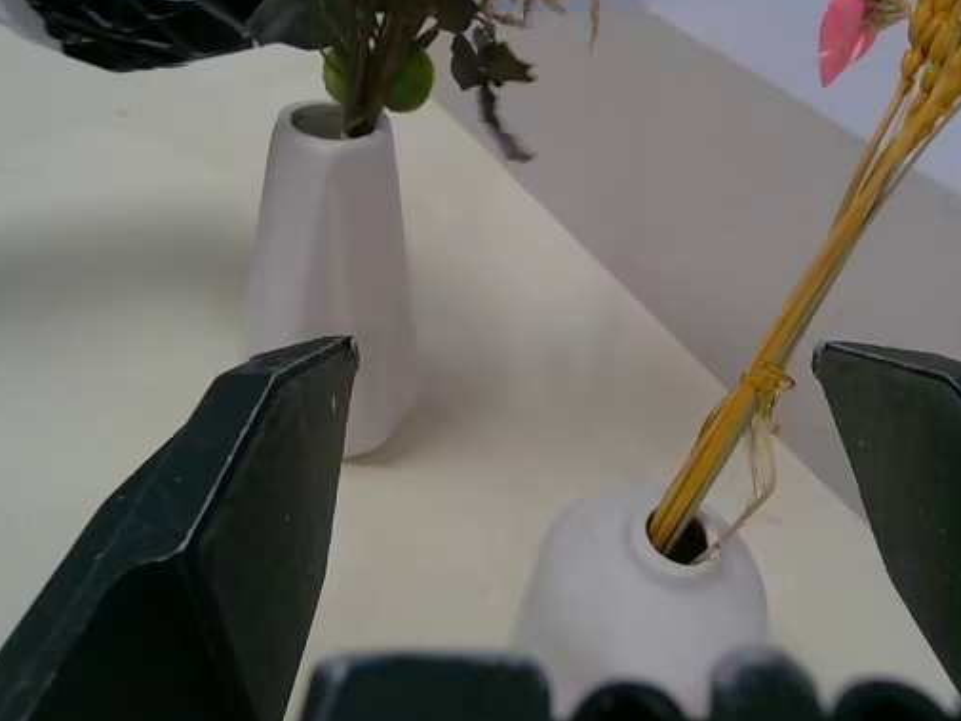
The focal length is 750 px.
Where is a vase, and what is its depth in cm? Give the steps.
Position in the image: (330, 261)
Opposite edges: (249, 285), (409, 273)
Span in pixels = √((409 - 249)² + (285 - 273)²) = 160 px
Physical span ≈ 6.6 cm
Depth = focal length · physical span / span in pixels = 750 · 6.6 / 160 = 30.9 cm
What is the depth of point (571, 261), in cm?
51.4
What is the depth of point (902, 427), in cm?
8.3
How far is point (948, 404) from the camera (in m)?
0.075
